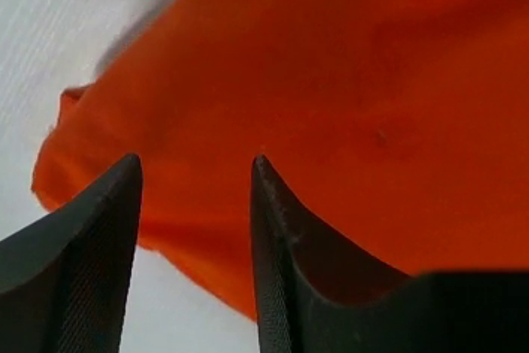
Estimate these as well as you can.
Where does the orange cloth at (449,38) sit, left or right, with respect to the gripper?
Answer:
With the gripper as reference, the orange cloth at (449,38) sits to the right.
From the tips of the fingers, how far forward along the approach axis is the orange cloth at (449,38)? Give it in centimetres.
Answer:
To be level with the orange cloth at (449,38), the gripper must still advance 6.5 cm.
